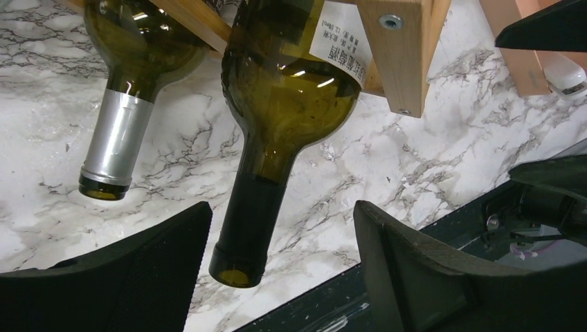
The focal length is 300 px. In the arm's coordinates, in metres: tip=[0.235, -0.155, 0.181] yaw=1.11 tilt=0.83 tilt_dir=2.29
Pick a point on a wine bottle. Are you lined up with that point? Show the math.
Wine bottle: pixel (291, 97)
Spot straight below the gripper: (276, 203)
Error right in the image: about 0.004 m
Error up in the image: about 0.053 m
Image right, in the arm's axes = (cos(yaw), sin(yaw)) = (cos(1.11), sin(1.11)) = (0.445, 0.896)
Image up, in the arm's axes = (-sin(yaw), cos(yaw)) = (-0.896, 0.445)
Move = error right * image right + error up * image up = 0.004 * (0.445, 0.896) + 0.053 * (-0.896, 0.445) = (-0.046, 0.027) m
Target = tip + move = (0.235, -0.155) + (-0.046, 0.027) = (0.189, -0.128) m
Distance to move = sqrt((-0.046)^2 + 0.027^2) = 0.053 m
Lined up (within 0.02 m)? 0.053 >= 0.02, so no
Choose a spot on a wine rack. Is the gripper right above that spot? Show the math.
Wine rack: pixel (401, 56)
Spot straight below the gripper: (276, 203)
Error right in the image: about 0.031 m
Error up in the image: about 0.066 m
Image right, in the arm's axes = (cos(yaw), sin(yaw)) = (cos(1.11), sin(1.11)) = (0.445, 0.896)
Image up, in the arm's axes = (-sin(yaw), cos(yaw)) = (-0.896, 0.445)
Move = error right * image right + error up * image up = 0.031 * (0.445, 0.896) + 0.066 * (-0.896, 0.445) = (-0.045, 0.057) m
Target = tip + move = (0.235, -0.155) + (-0.045, 0.057) = (0.190, -0.098) m
Distance to move = sqrt((-0.045)^2 + 0.057^2) = 0.073 m
Lined up (within 0.02 m)? 0.073 >= 0.02, so no
